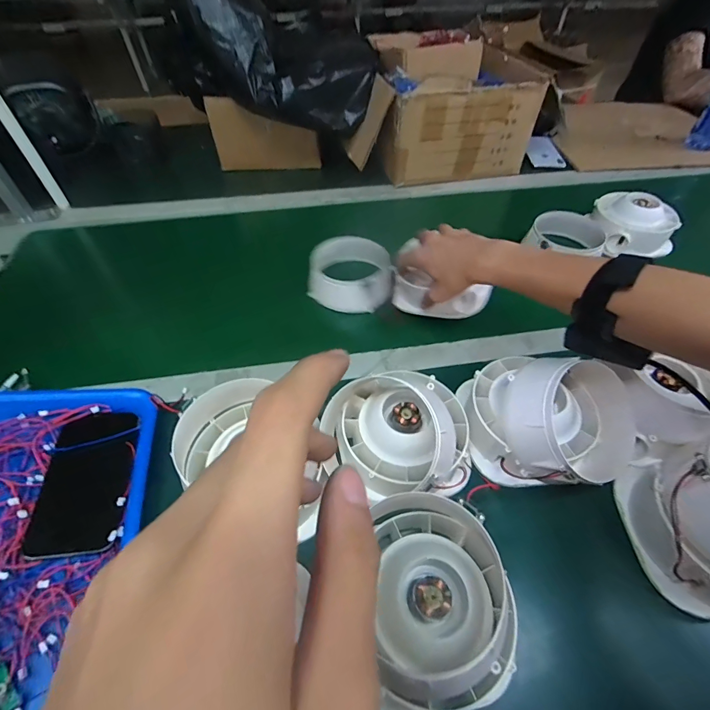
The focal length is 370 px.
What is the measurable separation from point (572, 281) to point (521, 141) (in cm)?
60.4

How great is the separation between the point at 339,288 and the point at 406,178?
356mm

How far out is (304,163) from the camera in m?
0.809

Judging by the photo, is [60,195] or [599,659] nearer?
[599,659]

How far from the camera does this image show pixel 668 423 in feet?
1.179

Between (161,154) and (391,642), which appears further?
(161,154)

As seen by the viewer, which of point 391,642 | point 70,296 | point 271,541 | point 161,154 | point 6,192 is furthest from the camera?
point 161,154

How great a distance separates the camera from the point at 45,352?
786 mm

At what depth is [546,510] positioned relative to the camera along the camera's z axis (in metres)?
0.385

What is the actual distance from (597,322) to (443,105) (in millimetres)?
556

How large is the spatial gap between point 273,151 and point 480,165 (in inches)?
17.16

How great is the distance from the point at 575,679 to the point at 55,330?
3.315ft

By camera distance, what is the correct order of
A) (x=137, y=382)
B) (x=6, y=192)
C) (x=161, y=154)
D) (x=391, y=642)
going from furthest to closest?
1. (x=161, y=154)
2. (x=6, y=192)
3. (x=137, y=382)
4. (x=391, y=642)

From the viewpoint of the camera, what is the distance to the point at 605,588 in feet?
1.163

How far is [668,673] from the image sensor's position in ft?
1.030

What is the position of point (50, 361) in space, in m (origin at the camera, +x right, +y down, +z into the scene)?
(-0.649, 0.014, 0.794)

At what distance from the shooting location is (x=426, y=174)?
761 millimetres

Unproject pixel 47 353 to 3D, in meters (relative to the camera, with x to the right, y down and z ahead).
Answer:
(-0.650, -0.003, 0.788)

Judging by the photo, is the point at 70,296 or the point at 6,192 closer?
the point at 6,192

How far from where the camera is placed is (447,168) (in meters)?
0.768

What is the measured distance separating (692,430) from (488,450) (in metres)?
0.184

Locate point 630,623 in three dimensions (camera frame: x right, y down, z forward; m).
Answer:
(0.249, 0.243, 0.337)

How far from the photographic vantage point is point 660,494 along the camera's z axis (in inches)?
13.26
